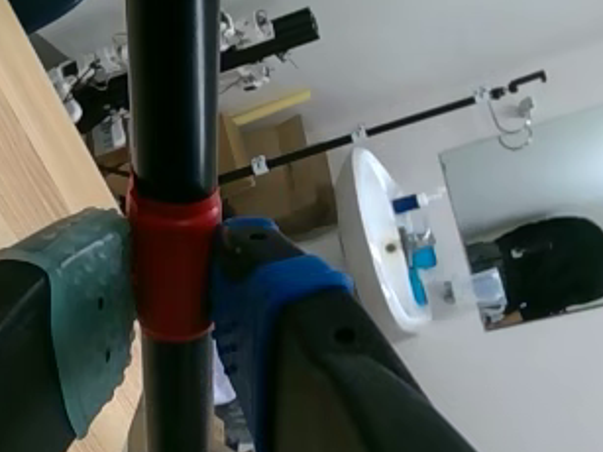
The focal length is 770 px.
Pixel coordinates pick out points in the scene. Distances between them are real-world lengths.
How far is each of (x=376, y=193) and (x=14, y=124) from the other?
1.941 meters

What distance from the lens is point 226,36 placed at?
182.8cm

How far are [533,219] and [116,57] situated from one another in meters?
1.433

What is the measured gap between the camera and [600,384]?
240.4cm

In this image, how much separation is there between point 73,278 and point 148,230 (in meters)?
0.018

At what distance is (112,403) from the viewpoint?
23.01 inches

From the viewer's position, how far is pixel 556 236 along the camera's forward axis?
252.2cm

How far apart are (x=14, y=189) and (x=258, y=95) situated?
6.336ft

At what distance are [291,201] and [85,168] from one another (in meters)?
1.951

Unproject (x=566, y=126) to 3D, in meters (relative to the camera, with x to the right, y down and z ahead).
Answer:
(0.855, -0.322, 2.552)

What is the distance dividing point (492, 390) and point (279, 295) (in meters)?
2.513

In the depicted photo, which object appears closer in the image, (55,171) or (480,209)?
(55,171)

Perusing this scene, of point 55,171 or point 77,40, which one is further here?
point 77,40

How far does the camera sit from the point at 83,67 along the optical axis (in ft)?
6.275

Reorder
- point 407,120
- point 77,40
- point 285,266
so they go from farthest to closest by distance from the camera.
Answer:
point 77,40 > point 407,120 > point 285,266

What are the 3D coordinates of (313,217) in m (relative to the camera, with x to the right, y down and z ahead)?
(0.035, -0.029, 2.565)

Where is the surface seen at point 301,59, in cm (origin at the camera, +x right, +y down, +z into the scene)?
(-0.3, -49.6, 230.3)

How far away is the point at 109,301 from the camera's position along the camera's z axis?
0.361ft

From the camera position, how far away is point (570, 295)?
2.478m

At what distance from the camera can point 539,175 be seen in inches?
100.86

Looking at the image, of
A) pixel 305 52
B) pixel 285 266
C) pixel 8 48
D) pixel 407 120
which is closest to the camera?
pixel 285 266

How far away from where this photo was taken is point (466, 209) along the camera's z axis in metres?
2.616
